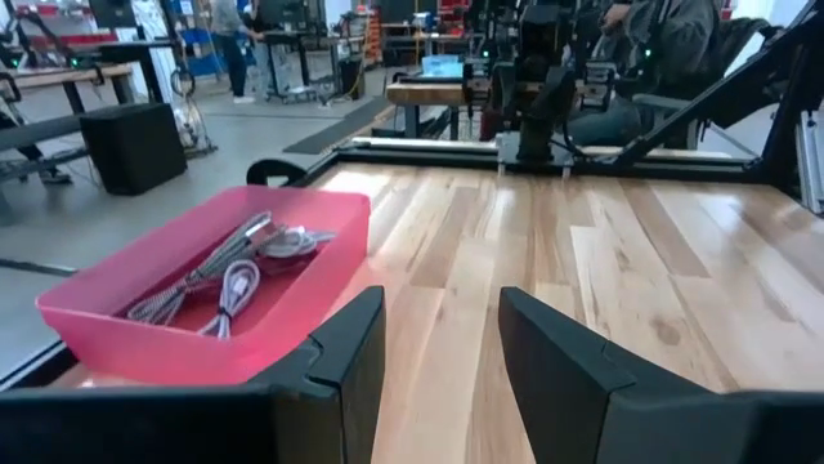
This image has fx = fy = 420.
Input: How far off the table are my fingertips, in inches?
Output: About 6.5 inches
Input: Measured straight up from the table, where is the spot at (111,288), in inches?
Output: About 1.4 inches
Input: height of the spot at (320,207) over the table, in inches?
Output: About 1.7 inches
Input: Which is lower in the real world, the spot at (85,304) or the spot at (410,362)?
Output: The spot at (410,362)
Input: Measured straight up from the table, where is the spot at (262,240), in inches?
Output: About 1.9 inches
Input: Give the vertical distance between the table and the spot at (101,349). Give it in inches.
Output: About 1.1 inches
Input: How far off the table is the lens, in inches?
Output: About 9.1 inches
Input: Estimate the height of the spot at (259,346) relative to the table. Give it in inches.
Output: About 1.7 inches
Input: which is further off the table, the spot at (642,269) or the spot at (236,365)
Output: The spot at (236,365)
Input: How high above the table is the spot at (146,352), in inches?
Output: About 1.3 inches
